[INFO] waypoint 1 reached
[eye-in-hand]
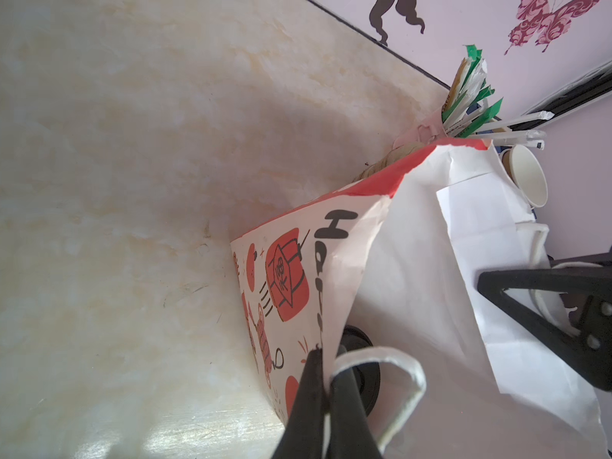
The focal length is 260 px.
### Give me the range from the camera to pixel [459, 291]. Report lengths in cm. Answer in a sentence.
Pixel [459, 291] has a depth from the camera of 18.9 centimetres.

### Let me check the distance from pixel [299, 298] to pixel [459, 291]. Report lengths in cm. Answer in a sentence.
The actual distance between pixel [299, 298] and pixel [459, 291] is close to 14.1 centimetres.

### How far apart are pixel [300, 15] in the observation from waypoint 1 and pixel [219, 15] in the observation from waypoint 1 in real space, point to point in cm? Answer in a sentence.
In the real scene, pixel [300, 15] in the observation from waypoint 1 and pixel [219, 15] in the observation from waypoint 1 are separated by 16.2 centimetres, point to point.

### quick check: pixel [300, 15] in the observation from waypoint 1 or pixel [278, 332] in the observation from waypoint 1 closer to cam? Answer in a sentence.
Between pixel [300, 15] in the observation from waypoint 1 and pixel [278, 332] in the observation from waypoint 1, the lens is nearest to pixel [278, 332] in the observation from waypoint 1.

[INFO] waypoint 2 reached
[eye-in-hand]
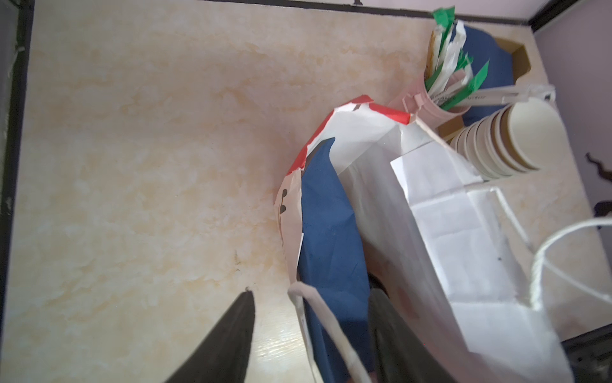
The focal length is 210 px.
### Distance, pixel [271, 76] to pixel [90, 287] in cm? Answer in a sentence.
In the real scene, pixel [271, 76] and pixel [90, 287] are separated by 41.2 centimetres, point to point.

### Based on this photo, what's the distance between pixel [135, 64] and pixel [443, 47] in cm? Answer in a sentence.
The distance of pixel [135, 64] from pixel [443, 47] is about 46.7 centimetres.

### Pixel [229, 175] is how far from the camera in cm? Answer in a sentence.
Pixel [229, 175] has a depth from the camera of 35.9 centimetres.

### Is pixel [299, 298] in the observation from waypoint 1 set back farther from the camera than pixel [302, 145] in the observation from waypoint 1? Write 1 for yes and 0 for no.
0

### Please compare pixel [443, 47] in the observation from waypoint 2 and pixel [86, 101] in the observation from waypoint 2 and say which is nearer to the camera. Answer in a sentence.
In the comparison between pixel [443, 47] in the observation from waypoint 2 and pixel [86, 101] in the observation from waypoint 2, the closer to the camera is pixel [443, 47] in the observation from waypoint 2.

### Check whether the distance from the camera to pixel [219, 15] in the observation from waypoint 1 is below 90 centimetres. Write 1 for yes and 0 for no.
1

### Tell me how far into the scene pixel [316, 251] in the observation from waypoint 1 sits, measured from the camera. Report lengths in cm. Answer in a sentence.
Pixel [316, 251] in the observation from waypoint 1 has a depth from the camera of 10.3 centimetres.

